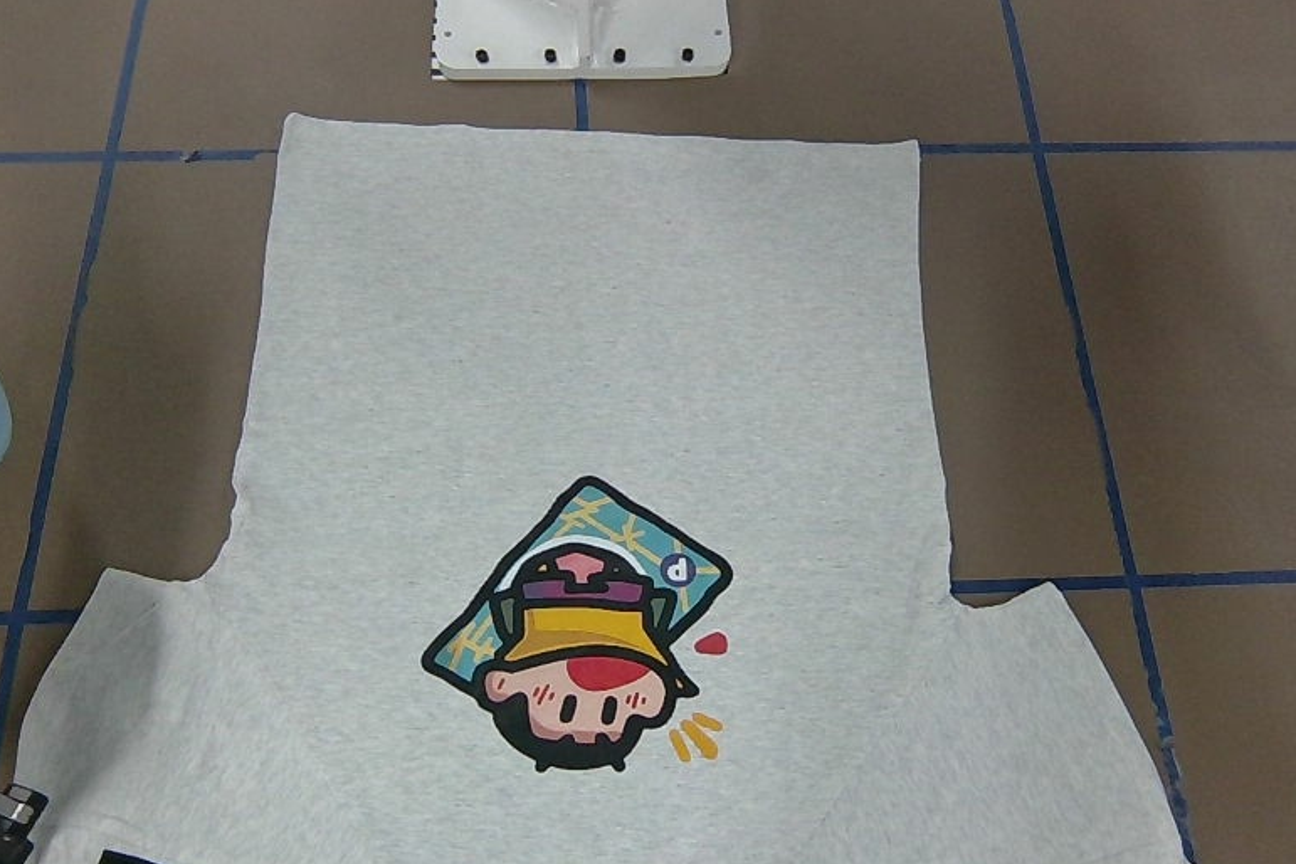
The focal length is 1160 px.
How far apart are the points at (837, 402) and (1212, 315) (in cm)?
33.2
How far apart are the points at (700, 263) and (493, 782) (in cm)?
44.1
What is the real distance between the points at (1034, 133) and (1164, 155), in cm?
11.5
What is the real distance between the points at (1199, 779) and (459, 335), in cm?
63.0
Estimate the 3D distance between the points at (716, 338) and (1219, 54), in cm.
56.8
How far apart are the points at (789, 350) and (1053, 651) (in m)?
0.301
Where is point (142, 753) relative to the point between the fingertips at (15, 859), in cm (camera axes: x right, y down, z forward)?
5.1, -5.0, 5.7
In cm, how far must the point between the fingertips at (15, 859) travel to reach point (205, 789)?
11.3
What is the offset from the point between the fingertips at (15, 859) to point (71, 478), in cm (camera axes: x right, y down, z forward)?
-3.9, -23.0, 14.2
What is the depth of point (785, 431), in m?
0.895
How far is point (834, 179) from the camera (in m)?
0.993
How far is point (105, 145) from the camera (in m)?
0.977
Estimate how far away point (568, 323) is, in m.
0.926
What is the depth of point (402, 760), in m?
0.781
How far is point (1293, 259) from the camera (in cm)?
98.7
